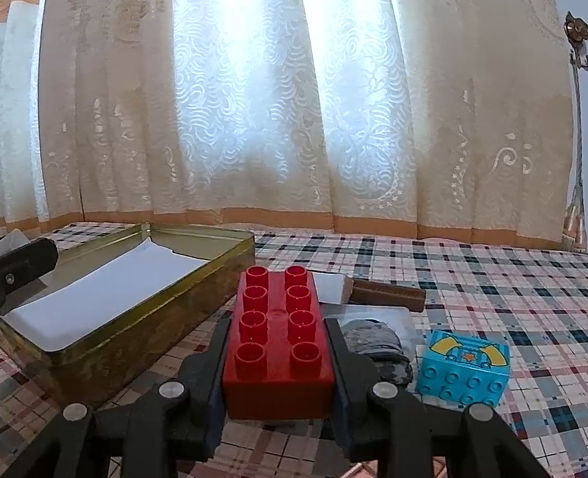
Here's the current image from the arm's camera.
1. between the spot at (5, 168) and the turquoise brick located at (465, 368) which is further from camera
the spot at (5, 168)
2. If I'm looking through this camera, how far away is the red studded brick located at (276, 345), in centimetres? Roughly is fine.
~9 centimetres
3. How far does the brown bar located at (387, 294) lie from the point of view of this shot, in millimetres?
~317 millimetres
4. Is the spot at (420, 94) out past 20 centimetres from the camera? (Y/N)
Y
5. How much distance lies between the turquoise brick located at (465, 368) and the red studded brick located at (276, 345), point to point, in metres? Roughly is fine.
~0.15 metres
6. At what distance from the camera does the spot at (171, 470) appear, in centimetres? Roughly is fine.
~5 centimetres
